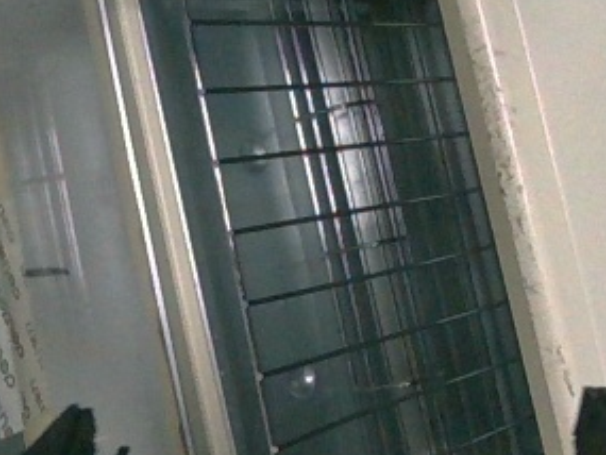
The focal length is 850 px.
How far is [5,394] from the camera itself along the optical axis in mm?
166

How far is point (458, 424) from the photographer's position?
0.40 m

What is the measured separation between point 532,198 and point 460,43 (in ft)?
0.13

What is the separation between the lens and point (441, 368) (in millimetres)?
400

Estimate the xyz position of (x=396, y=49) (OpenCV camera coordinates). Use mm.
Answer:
(43, -83, 401)

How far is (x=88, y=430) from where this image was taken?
0.322 ft

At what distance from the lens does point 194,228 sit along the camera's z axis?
1.040 ft

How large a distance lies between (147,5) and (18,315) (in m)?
0.18

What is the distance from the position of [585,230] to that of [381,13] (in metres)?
0.22

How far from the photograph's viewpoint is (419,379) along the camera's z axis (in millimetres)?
393

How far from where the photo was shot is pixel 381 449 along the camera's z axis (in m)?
0.37

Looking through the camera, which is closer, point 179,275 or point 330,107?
point 179,275

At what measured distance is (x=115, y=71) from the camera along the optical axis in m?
0.31

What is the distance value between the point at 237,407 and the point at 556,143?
16.9 centimetres

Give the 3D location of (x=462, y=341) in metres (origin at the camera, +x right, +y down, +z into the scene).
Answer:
(0.075, 0.054, 0.410)

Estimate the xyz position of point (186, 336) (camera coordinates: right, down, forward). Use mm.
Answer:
(-43, 40, 305)

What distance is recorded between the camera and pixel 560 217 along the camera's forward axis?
0.633ft

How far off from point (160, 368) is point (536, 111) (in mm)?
173

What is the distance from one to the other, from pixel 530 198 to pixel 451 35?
0.136 ft
